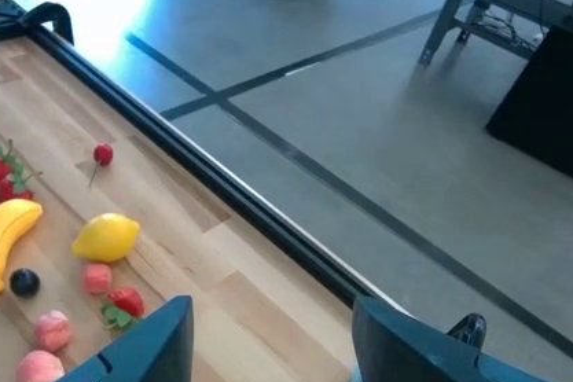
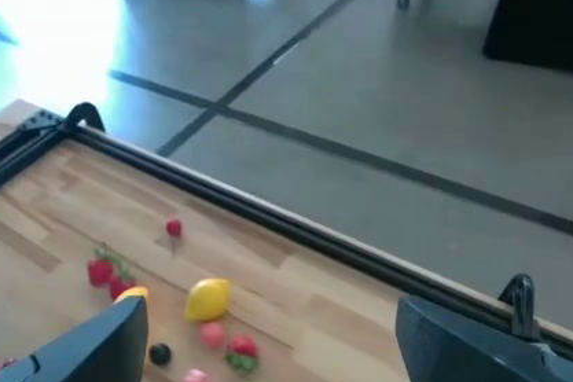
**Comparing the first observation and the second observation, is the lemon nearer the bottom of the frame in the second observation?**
yes

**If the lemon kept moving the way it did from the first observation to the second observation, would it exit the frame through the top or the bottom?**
the bottom

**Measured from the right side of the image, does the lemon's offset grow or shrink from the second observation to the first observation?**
grow

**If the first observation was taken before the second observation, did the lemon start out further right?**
no

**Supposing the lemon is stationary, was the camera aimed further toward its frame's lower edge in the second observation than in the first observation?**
no

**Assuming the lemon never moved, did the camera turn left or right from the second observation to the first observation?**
right

